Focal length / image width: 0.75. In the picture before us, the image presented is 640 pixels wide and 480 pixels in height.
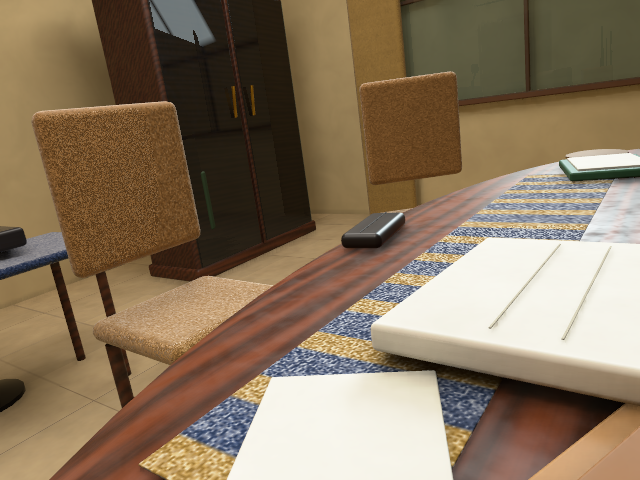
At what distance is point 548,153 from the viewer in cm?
382.5

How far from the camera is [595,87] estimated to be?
345.3 centimetres

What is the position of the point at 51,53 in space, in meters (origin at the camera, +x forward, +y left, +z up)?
(3.709, 2.042, 1.418)

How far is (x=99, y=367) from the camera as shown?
2381 mm

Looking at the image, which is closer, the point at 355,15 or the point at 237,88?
the point at 237,88

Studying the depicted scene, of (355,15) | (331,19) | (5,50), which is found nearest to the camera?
(5,50)

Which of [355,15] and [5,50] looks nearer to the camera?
[5,50]

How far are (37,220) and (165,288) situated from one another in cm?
116.5

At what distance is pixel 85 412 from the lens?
1998 mm

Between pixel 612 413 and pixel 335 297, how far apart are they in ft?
1.261

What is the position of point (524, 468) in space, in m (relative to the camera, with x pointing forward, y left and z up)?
(0.334, -0.140, -0.156)

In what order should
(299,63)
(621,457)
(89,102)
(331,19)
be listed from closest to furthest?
(621,457), (89,102), (331,19), (299,63)

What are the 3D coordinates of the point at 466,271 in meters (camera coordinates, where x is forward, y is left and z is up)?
(0.605, -0.182, -0.039)

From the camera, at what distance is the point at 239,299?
1538 millimetres

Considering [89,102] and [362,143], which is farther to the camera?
[362,143]

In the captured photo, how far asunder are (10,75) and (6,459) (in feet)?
9.296

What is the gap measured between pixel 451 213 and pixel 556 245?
41.4 cm

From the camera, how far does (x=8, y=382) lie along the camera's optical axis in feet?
7.495

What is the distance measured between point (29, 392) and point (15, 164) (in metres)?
2.010

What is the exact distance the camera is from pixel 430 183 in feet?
14.631

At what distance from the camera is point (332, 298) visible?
0.683 metres

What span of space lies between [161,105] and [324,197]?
359.0 centimetres

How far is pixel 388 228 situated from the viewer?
92.4 centimetres
